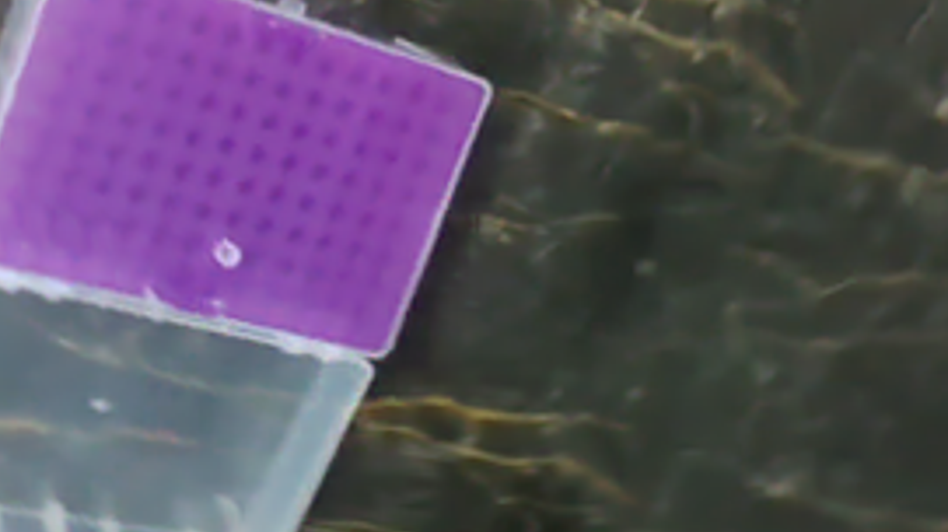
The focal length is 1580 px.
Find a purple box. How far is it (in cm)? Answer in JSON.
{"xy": [225, 159], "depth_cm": 39.6}
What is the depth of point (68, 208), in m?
0.38
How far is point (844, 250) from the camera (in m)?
0.54
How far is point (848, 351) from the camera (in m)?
0.56
